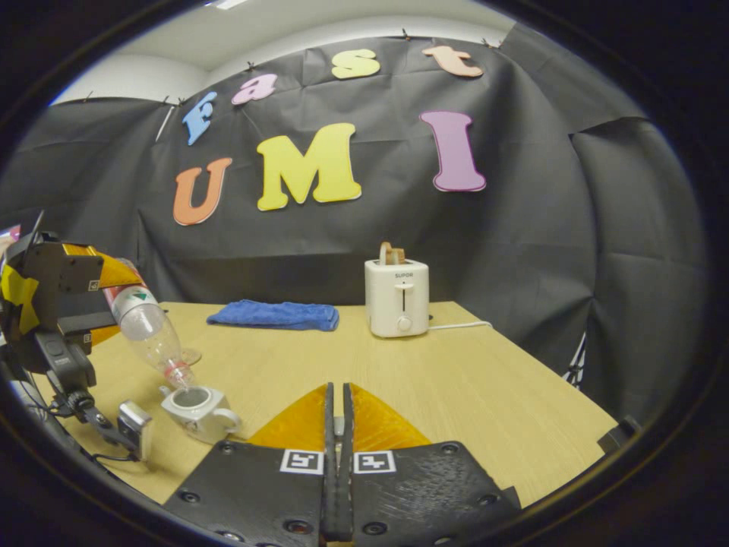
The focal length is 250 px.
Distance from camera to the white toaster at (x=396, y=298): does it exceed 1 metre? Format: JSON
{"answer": false}
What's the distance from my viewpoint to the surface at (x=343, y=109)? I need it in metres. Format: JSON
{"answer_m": 0.638}
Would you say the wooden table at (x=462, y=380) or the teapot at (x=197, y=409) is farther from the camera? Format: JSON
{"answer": "wooden table"}
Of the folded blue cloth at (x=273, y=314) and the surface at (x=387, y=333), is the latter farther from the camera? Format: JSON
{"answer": false}
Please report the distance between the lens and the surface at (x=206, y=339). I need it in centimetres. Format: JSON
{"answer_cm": 44.1}
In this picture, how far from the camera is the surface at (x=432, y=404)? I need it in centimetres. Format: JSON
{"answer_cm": 24.9}
